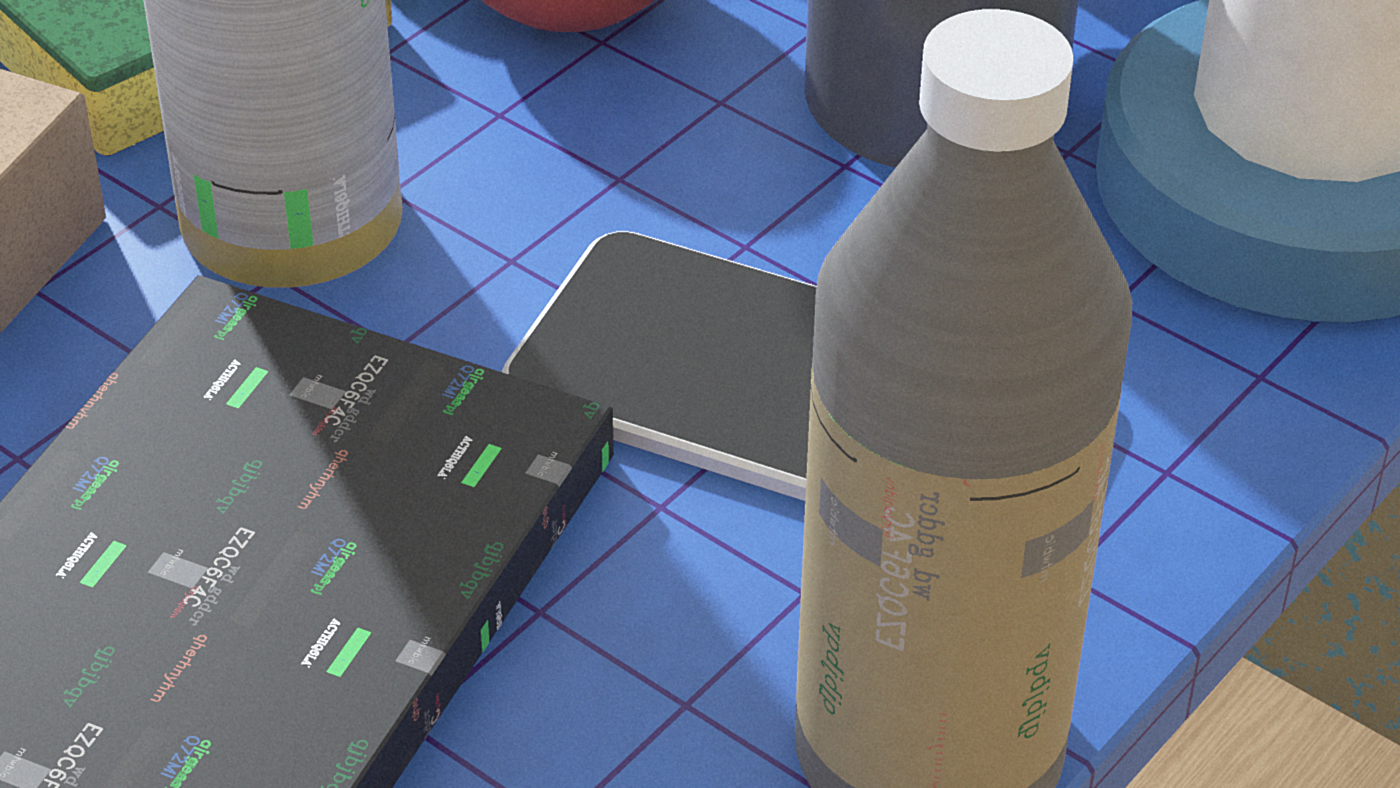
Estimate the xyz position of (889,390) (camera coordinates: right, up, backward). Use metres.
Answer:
(0.040, 0.001, -0.597)

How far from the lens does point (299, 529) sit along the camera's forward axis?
74.4 centimetres

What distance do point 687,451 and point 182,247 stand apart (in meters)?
0.178

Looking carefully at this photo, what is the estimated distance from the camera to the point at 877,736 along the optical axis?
2.206 ft

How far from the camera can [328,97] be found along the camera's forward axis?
31.52 inches

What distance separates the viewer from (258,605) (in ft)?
2.377

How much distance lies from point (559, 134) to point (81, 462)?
0.680ft

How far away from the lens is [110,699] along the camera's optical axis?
702 mm

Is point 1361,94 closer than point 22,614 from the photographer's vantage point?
No

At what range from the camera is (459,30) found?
934 mm

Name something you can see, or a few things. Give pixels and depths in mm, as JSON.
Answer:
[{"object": "bottle", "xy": [960, 437], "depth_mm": 598}]

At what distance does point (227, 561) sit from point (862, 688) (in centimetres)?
17.7

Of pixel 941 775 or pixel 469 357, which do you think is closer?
pixel 941 775

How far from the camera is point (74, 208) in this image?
84.4cm

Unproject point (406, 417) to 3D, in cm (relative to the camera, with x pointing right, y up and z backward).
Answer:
(-8.0, -0.6, -77.4)

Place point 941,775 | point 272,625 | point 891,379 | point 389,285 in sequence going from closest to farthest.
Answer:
1. point 891,379
2. point 941,775
3. point 272,625
4. point 389,285

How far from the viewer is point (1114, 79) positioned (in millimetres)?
864
